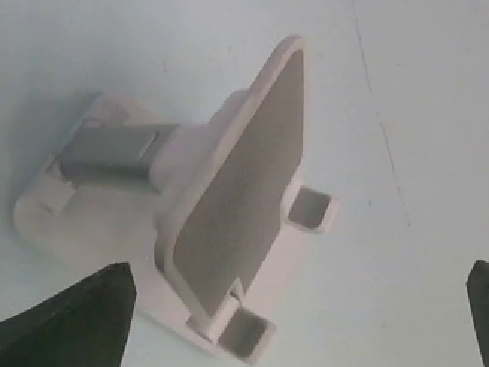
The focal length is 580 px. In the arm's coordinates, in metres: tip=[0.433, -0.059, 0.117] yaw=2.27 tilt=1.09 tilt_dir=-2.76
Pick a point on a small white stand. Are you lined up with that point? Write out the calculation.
Small white stand: at (219, 212)
Where the gripper would land, going straight down: (246, 264)
Gap right in the picture ≈ -0.023 m
Gap up in the picture ≈ 0.013 m
Picture right, in the arm's axes = (cos(yaw), sin(yaw)) = (cos(2.27), sin(2.27)) = (-0.644, 0.765)
Picture up, in the arm's axes = (-sin(yaw), cos(yaw)) = (-0.765, -0.644)
Move = gap right × picture right + gap up × picture up = -0.023 × (-0.644, 0.765) + 0.013 × (-0.765, -0.644) = (0.005, -0.026) m
Goal = tip + move = (0.433, -0.059) + (0.005, -0.026) = (0.438, -0.085) m
Distance to move = √(0.005² + (-0.026)²) = 0.026 m
Lined up (within 0.02 m)? 0.026 ≥ 0.02, so no
